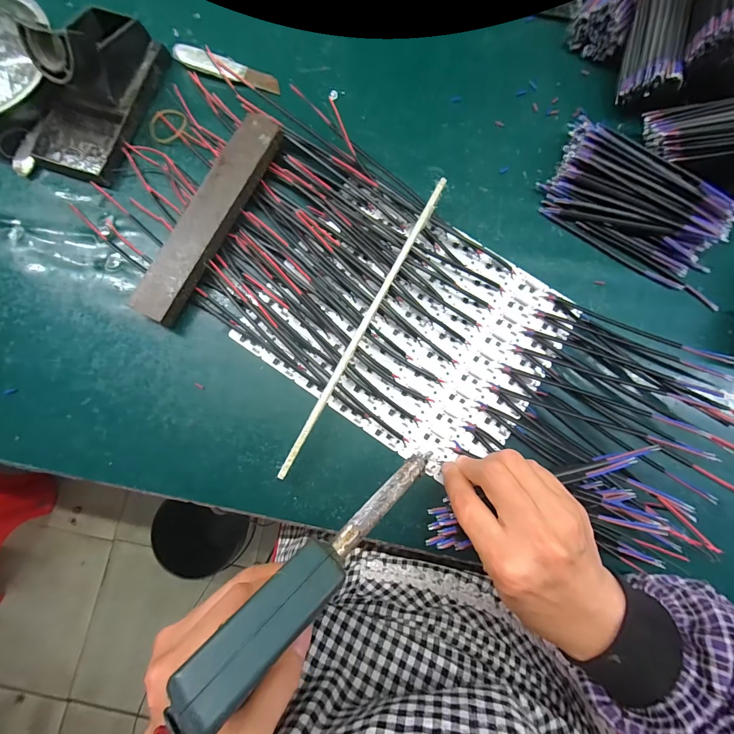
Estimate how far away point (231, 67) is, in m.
0.320
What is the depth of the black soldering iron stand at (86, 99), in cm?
29.1
